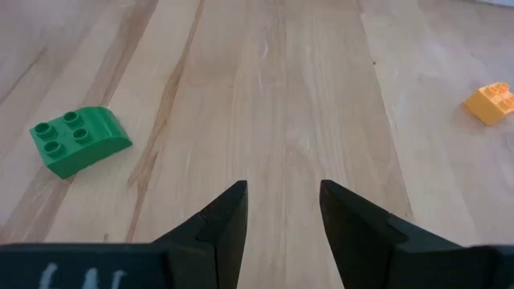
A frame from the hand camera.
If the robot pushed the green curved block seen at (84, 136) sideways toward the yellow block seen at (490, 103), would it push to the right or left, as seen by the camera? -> Right.
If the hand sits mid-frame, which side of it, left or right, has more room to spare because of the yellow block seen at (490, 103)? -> Left.
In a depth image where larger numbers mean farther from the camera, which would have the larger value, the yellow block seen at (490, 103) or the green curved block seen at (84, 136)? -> The yellow block.
